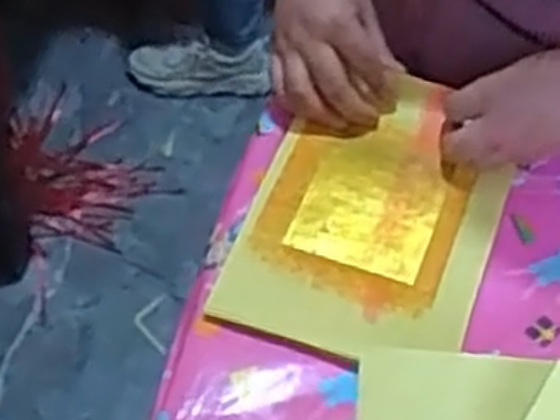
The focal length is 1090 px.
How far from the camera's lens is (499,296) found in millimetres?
706

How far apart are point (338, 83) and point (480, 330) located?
7.81 inches

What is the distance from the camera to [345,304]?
2.267 ft

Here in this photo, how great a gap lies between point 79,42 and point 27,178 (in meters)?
0.257

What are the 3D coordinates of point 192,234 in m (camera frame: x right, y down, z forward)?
(-0.128, 0.036, 1.641)

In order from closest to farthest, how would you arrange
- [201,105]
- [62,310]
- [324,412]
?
[324,412] < [62,310] < [201,105]

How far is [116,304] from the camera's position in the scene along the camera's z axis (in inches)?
62.10

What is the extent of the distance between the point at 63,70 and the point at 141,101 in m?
0.137

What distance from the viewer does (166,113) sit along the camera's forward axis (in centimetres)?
181.9

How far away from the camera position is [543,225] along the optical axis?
2.409ft

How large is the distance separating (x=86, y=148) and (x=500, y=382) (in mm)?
1248

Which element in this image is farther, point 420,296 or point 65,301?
point 65,301

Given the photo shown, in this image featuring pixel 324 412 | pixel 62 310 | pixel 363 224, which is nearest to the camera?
pixel 324 412

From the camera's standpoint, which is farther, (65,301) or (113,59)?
(113,59)

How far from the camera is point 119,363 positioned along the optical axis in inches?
59.44

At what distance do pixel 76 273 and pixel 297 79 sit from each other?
0.926m

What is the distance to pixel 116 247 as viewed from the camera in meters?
1.647

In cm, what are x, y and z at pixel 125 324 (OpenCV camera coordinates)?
(-21.4, 15.9, 155.8)

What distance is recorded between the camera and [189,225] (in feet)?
5.425

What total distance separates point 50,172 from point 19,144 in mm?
65

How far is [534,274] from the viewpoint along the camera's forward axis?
2.343 feet

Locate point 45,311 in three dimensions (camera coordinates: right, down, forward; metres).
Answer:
(-0.327, 0.142, 1.576)
